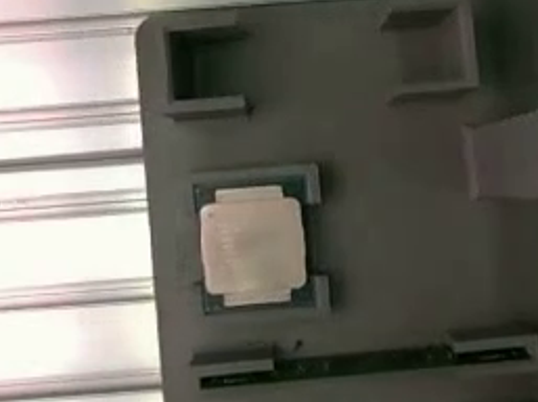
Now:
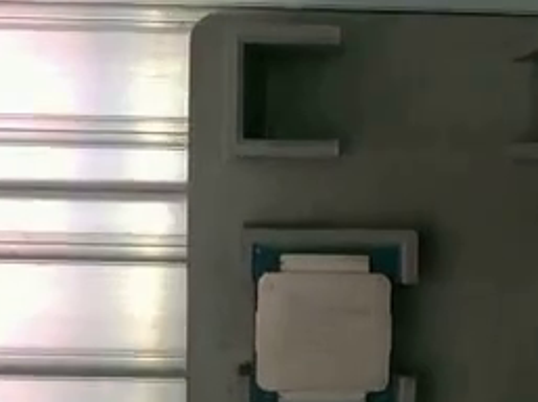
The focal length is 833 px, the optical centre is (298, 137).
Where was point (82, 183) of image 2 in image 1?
[62, 156]
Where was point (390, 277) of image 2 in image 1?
[299, 199]
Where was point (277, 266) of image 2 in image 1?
[213, 199]
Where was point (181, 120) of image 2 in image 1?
[133, 100]
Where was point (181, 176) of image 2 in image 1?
[137, 144]
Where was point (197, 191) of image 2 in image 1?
[149, 151]
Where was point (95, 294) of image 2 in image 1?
[79, 240]
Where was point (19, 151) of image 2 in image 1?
[13, 136]
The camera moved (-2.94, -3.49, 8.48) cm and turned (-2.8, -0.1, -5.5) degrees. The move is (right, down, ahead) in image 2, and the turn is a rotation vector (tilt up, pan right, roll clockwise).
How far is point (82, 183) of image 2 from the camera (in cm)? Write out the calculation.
Same point in image 1: (62, 156)
Lens distortion: small
Corrected for the turn = (62, 156) rotated by (2.8, 0.1, 5.5) degrees = (65, 93)
Parallax in y = 93 - 183 = -90 px
Pixels from centre = 93 - 137 = -44 px
Depth = (focal length * move down - pixels from centre * move ahead) / parallax = (833 * (-3.49) - (-44) * 8.48) / (-90) = (-2907.17 - (-373.12)) / (-90) = -2534.05 / (-90) = 28.2 cm
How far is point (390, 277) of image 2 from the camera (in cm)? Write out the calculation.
Same point in image 1: (299, 199)
Lens distortion: small
Corrected for the turn = (299, 199) rotated by (2.8, 0.1, 5.5) degrees = (296, 158)
Parallax in y = 158 - 277 = -119 px
Pixels from centre = 158 - 137 = 21 px
Depth = (focal length * move down - pixels from centre * move ahead) / parallax = (833 * (-3.49) - 21 * 8.48) / (-119) = (-2907.17 - 178.08) / (-119) = -3085.25 / (-119) = 25.9 cm
